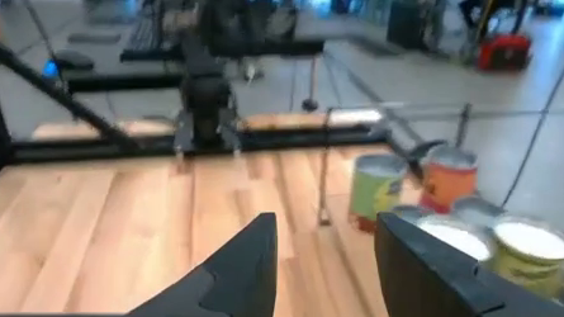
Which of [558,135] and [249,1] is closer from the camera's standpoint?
[249,1]

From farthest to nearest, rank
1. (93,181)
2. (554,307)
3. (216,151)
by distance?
1. (216,151)
2. (93,181)
3. (554,307)

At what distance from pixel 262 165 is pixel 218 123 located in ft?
0.398

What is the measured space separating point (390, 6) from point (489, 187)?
3125mm

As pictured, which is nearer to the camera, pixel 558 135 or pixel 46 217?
pixel 46 217

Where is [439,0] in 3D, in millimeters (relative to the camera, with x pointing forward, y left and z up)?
(4616, -1775, 1780)

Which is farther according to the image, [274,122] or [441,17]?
[441,17]

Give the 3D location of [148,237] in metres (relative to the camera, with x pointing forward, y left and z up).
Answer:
(0.580, 0.185, -0.110)

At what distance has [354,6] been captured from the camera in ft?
16.475

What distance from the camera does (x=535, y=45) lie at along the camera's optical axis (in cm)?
499.1

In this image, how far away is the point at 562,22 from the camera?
524.7cm

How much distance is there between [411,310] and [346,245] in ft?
1.412

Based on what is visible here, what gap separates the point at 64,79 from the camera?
99.5cm

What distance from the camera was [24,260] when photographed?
1.755ft

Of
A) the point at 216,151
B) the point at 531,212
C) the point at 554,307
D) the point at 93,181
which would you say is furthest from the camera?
the point at 531,212

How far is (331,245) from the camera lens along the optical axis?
0.571 metres

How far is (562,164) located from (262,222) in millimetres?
3078

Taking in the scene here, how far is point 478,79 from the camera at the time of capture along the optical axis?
403.4 centimetres

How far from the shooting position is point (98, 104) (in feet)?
3.346

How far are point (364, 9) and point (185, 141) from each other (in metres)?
4.761

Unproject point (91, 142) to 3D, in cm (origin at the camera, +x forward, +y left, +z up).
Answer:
(80.2, 36.4, 3.0)

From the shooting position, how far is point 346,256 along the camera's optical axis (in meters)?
0.494

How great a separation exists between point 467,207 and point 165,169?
503mm
